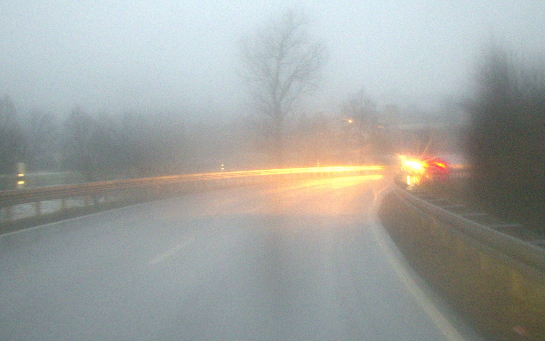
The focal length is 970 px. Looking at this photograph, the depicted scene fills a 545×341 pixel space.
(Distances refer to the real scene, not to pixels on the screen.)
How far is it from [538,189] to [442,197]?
8.84 metres

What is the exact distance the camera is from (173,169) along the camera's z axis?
62.0m

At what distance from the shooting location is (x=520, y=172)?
2639 cm

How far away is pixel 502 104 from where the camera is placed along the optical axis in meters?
31.0

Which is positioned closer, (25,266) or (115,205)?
(25,266)

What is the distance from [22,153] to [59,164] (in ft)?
2.69

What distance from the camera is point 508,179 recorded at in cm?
3245

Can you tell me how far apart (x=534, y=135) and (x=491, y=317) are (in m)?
16.2

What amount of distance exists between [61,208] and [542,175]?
12.0 meters

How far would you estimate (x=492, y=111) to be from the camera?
102 feet

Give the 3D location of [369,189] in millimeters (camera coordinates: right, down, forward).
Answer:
(2076, 480, 20490)

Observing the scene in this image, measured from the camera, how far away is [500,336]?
866 centimetres

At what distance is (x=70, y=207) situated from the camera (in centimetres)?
2484

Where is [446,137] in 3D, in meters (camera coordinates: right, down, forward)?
(3.66, -0.61, 20.24)

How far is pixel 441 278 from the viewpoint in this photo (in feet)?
41.9

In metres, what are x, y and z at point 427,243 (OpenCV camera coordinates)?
(2.82, 1.37, 17.50)

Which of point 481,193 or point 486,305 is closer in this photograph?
point 486,305

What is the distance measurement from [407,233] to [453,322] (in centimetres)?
1094

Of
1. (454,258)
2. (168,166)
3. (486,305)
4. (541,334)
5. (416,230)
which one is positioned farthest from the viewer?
(168,166)

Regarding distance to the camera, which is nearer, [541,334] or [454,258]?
[541,334]

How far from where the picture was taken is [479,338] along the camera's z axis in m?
8.05

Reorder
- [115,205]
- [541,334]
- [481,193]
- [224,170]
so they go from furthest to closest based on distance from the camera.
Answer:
1. [224,170]
2. [481,193]
3. [115,205]
4. [541,334]

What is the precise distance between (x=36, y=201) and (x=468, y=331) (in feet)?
44.9
